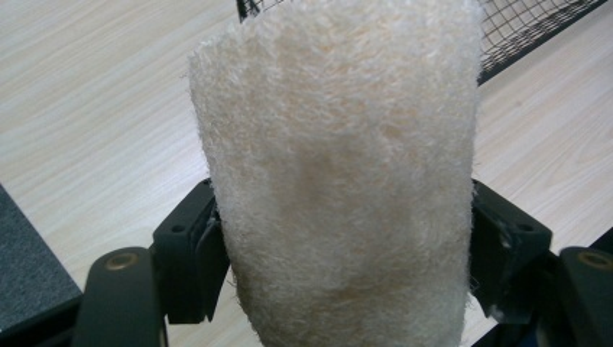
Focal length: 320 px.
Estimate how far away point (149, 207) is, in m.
0.256
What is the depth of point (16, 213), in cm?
85.3
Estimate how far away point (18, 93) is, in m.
0.247
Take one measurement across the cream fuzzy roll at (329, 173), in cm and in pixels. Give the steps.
Physical size ≈ 5.3 cm
Opposite edges: (211, 173), (470, 173)
Size in pixels = 470 − 211 = 259 px
